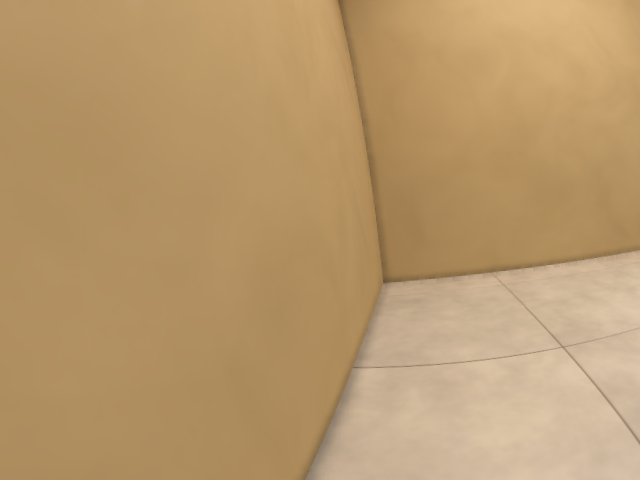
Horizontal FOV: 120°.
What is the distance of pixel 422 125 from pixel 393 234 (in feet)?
1.816

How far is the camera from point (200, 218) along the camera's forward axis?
0.820ft

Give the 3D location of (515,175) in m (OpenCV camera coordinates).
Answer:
(0.942, -0.311, 1.244)

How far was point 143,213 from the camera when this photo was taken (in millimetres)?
188

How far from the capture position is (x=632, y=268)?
85.7cm

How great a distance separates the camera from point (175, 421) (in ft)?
0.599

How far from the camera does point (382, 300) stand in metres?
1.234

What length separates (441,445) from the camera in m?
0.397

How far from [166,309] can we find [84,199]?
3.86 inches

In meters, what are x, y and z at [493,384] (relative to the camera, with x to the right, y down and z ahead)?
(0.365, 0.304, 0.522)

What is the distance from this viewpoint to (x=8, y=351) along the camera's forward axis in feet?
0.274

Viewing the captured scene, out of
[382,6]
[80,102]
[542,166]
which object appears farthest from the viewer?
[382,6]

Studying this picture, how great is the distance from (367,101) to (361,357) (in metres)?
1.193

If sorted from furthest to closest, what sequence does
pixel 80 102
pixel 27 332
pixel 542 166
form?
pixel 542 166, pixel 80 102, pixel 27 332

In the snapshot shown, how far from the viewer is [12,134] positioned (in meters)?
0.092

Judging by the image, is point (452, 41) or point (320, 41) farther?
point (452, 41)

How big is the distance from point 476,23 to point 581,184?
3.250 ft

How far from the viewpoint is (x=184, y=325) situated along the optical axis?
215mm

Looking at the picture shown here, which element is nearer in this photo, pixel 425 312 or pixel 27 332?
pixel 27 332

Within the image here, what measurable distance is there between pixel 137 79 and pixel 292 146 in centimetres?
31.7

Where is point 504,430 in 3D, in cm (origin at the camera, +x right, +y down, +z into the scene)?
(31.4, 32.4, 38.3)

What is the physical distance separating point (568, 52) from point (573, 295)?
4.247ft

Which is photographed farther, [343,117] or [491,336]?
[343,117]
